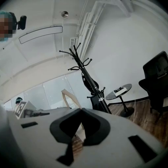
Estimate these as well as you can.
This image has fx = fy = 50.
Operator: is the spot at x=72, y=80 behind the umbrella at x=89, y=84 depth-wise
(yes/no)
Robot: yes
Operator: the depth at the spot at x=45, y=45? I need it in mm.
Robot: 1373 mm
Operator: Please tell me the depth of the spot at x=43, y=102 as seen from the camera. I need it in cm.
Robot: 153.9 cm
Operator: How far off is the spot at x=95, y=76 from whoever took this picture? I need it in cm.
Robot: 247.5 cm
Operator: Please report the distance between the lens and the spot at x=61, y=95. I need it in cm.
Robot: 186.3 cm
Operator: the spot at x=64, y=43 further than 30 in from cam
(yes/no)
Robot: yes
